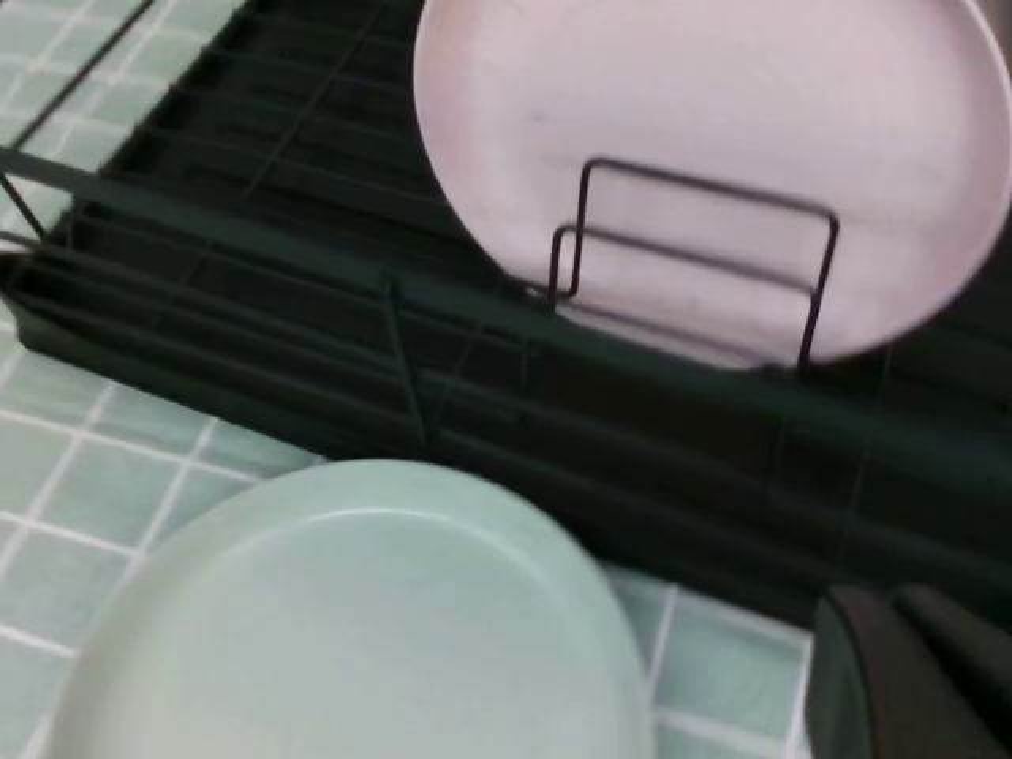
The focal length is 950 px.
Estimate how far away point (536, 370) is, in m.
0.39
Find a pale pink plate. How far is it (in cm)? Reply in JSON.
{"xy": [720, 151], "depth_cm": 34.8}
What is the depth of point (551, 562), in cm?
34.7
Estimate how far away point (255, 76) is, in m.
0.51
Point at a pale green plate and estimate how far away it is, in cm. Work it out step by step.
Location: (340, 625)
Endpoints: (105, 609), (622, 609)
Size in the image = 622 - 105 = 517 px
Physical size ≈ 18.6 cm
Distance from the camera = focal length · physical size / size in the image = 950 · 18.6 / 517 = 34.2 cm
